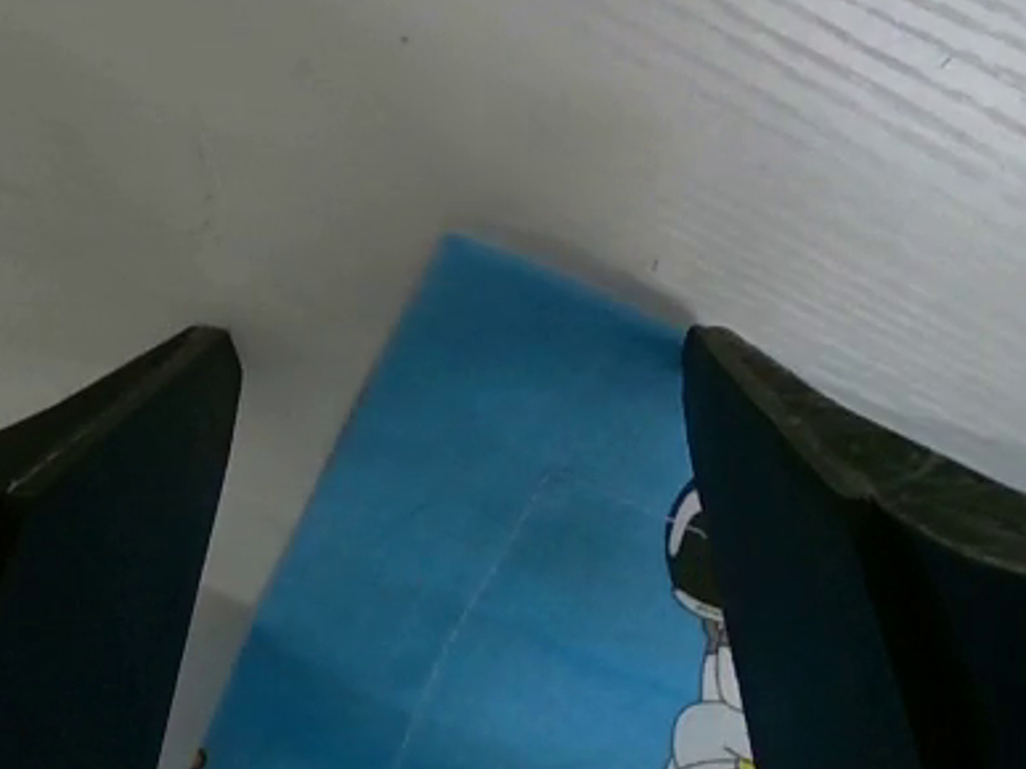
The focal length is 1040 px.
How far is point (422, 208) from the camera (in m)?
0.144
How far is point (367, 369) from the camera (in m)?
0.149
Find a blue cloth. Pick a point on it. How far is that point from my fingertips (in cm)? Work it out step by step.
Where the fingertips would meet: at (451, 346), depth ≈ 14.9 cm
Blue cloth: at (470, 666), depth ≈ 16.0 cm
Forward = object depth − fingertip depth = 16.0 − 14.9 = 1.1 cm
Right of the fingertips ≈ 0.2 cm
Down from the fingertips ≈ 5.1 cm
Total distance = √(forward² + right² + down²) = √(1.1² + 0.2² + 5.1²) = 5.2 cm
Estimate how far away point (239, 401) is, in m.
0.150
